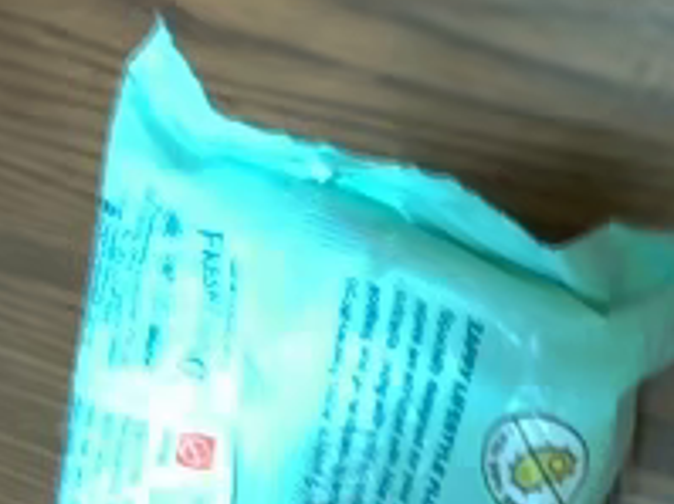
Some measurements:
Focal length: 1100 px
Relative to the spot at (448, 431), how far back does the spot at (55, 157) sit?
By about 0.149 m.

How far is it from the spot at (570, 109) over to the spot at (55, 157)?
Somewhere around 0.127 m.

Depth to the spot at (191, 1), please.
Its depth is about 0.253 m.

In terms of distance from the camera, does the spot at (28, 373) exceed the spot at (580, 424)? Return a boolean.
true

is the spot at (570, 109) further away than 0.1 m from cam
Return a boolean.
true

how far away is the spot at (164, 153) from the camera in this shot
0.138 m, roughly.

